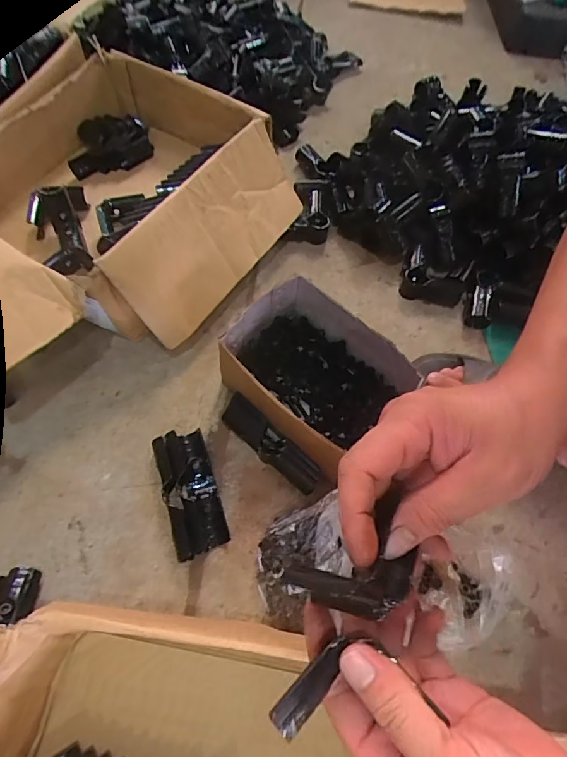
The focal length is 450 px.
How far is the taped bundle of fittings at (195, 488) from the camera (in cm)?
48.4
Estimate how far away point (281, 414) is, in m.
0.471
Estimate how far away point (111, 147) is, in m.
0.691
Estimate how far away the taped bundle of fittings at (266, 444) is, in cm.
51.1
